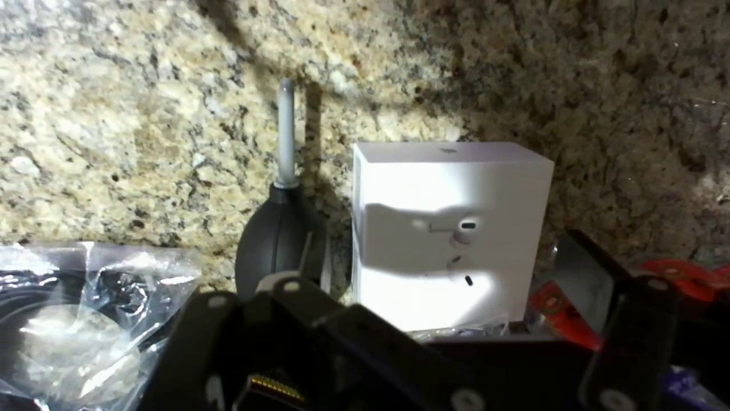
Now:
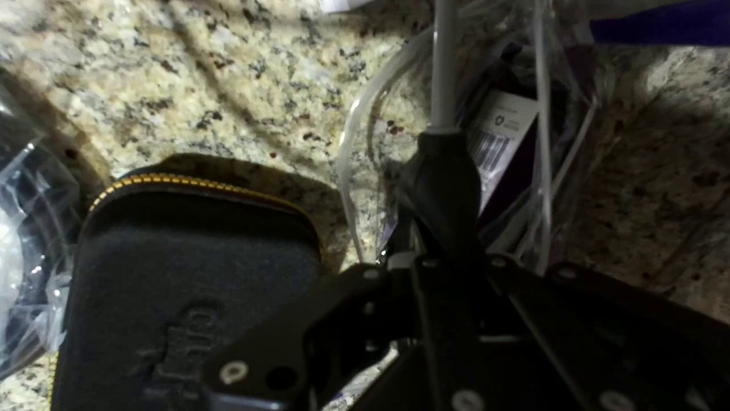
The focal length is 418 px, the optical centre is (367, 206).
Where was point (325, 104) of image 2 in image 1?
hidden
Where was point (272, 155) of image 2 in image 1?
hidden
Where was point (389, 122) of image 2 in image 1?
hidden
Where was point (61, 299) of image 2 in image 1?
out of view
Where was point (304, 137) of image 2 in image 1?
hidden
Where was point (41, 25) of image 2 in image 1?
[220, 251]
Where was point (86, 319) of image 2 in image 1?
out of view
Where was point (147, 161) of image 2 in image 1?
hidden
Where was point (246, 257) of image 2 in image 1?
out of view
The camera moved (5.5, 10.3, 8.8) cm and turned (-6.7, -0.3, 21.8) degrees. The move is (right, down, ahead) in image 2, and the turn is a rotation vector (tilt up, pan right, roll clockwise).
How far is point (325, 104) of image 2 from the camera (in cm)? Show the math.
Match in image 1: hidden, so can't triangulate
Depth ≈ 21.8 cm
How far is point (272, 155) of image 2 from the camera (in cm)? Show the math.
Match in image 1: hidden, so can't triangulate
Depth ≈ 22.0 cm
